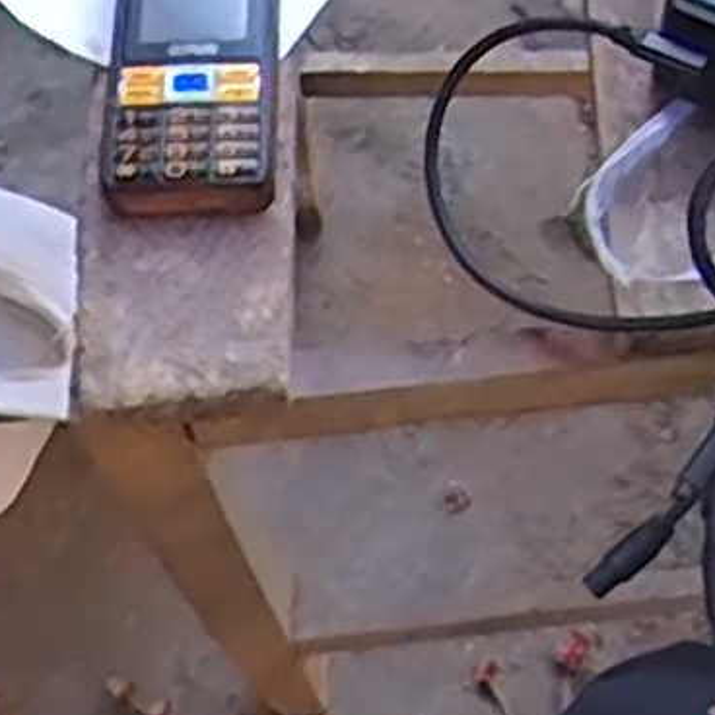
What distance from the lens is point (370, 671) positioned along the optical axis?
0.807 m

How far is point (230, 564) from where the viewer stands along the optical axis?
57.3cm

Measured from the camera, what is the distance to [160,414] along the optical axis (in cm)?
44.4

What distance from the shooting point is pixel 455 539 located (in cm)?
86.3

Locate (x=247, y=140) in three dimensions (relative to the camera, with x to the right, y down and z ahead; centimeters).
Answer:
(-3.6, -7.2, 45.7)

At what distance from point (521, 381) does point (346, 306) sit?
480mm

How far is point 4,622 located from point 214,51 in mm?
502

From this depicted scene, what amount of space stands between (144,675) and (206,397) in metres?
0.441

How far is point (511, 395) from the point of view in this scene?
462mm

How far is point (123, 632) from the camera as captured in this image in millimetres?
861

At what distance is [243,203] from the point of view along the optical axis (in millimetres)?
455

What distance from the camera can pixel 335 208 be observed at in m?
0.964

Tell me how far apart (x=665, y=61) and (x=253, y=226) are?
5.85 inches

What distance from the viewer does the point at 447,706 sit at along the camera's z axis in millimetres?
804

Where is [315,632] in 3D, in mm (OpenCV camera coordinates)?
(-20, 137, 692)

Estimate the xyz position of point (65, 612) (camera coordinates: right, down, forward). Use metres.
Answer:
(-0.180, 0.157, 0.867)
